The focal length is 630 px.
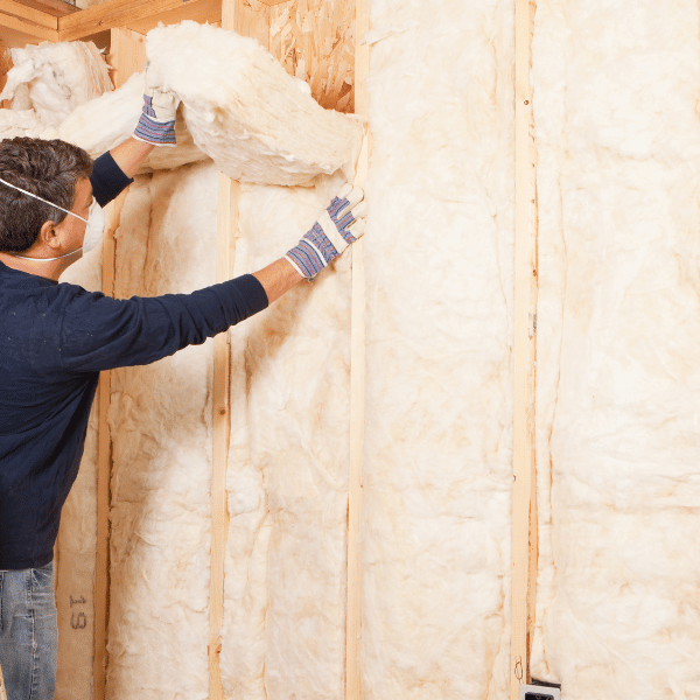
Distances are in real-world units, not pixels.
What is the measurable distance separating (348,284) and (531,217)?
1.73 ft

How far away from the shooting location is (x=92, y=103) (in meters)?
1.88

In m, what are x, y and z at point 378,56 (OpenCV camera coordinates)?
(0.08, -0.81, 1.75)

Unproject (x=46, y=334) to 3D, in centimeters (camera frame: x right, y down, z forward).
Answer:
(-67, -3, 138)

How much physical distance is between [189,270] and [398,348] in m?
0.80

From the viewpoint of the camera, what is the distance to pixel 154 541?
207 centimetres

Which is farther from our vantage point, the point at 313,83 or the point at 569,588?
the point at 313,83

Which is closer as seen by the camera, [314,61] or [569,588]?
[569,588]

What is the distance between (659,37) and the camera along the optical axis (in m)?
1.42

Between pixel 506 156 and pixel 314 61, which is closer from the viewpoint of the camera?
pixel 506 156

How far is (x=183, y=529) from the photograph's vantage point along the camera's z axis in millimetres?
2043

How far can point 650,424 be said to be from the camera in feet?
4.62

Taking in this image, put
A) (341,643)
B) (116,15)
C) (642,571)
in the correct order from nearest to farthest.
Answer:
(642,571)
(341,643)
(116,15)

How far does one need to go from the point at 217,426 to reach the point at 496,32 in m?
1.36

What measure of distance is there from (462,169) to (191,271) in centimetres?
94

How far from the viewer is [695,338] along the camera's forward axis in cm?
139

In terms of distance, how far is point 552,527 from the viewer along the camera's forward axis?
156 cm

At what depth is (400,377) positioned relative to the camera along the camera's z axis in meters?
1.67

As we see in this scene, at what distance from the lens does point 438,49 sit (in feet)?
5.43

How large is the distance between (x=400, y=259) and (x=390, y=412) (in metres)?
0.41

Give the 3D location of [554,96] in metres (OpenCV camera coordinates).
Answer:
(0.51, -0.63, 1.56)

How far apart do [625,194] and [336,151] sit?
0.73 meters

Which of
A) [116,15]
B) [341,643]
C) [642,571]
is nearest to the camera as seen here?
[642,571]
